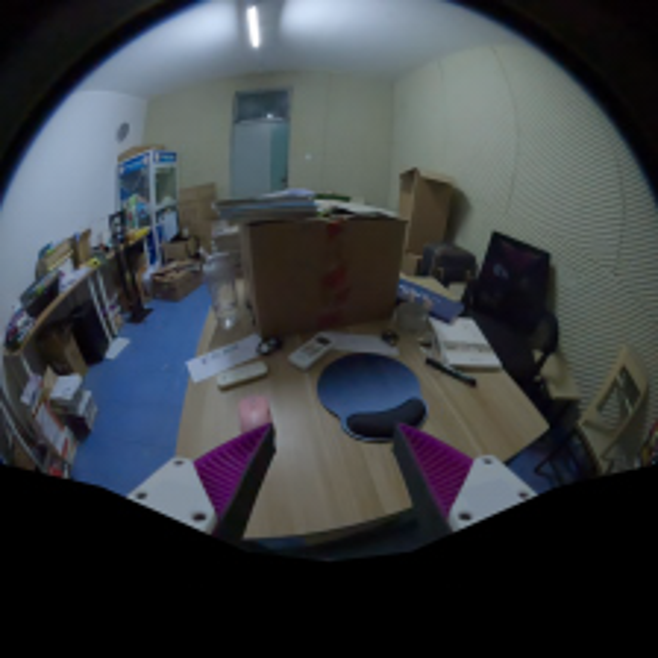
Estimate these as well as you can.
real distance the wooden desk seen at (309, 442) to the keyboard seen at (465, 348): 49.2 centimeters
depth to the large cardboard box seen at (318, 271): 62.4 centimeters
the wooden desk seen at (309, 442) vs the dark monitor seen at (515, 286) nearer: The wooden desk
